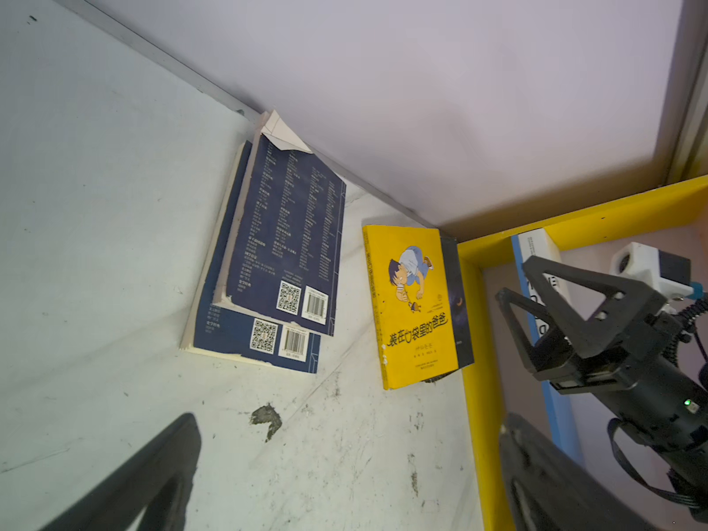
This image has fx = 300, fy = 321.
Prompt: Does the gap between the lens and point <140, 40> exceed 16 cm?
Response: Yes.

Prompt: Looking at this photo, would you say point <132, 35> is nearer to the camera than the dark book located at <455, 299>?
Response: Yes.

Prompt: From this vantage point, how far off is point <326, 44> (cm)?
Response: The camera is 28.2 cm from point <326, 44>.

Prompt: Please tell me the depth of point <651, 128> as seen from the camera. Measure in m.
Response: Its depth is about 0.417 m.

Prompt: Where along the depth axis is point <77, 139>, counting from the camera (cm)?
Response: About 19.6 cm from the camera.

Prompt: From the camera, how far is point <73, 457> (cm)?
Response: I'd estimate 16.7 cm.

